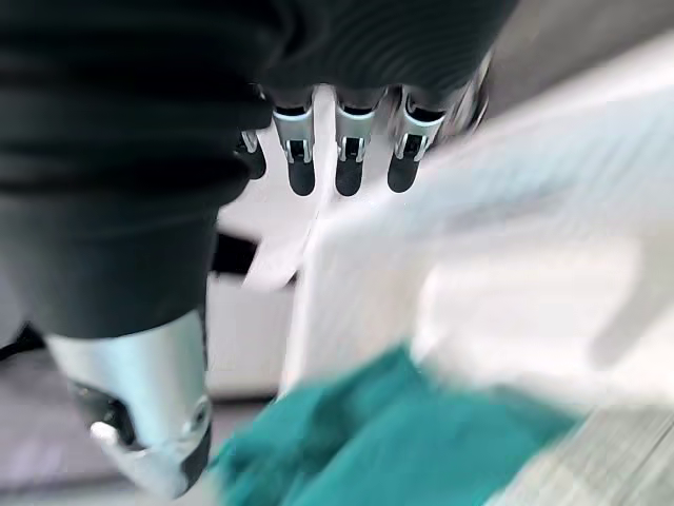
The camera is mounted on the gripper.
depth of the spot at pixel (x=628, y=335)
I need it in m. It's 0.202 metres away.
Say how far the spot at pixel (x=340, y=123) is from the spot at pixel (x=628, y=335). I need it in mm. Somewhere around 225 millimetres.
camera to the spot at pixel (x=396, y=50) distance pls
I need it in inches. 2.4 inches or so.
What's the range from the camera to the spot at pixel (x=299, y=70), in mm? 62 millimetres from the camera.
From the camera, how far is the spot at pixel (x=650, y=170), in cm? About 19.9 centimetres.
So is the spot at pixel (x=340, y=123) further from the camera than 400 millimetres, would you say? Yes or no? no
